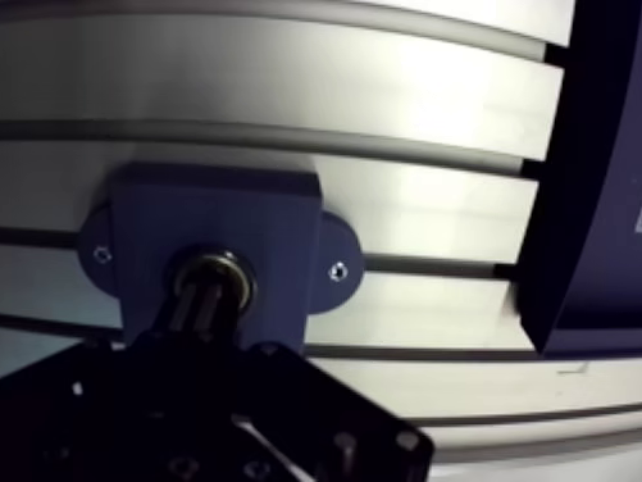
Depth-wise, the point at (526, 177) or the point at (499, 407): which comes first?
The point at (526, 177)
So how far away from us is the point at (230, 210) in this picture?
~16.7 cm
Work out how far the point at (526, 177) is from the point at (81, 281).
~20.3 cm
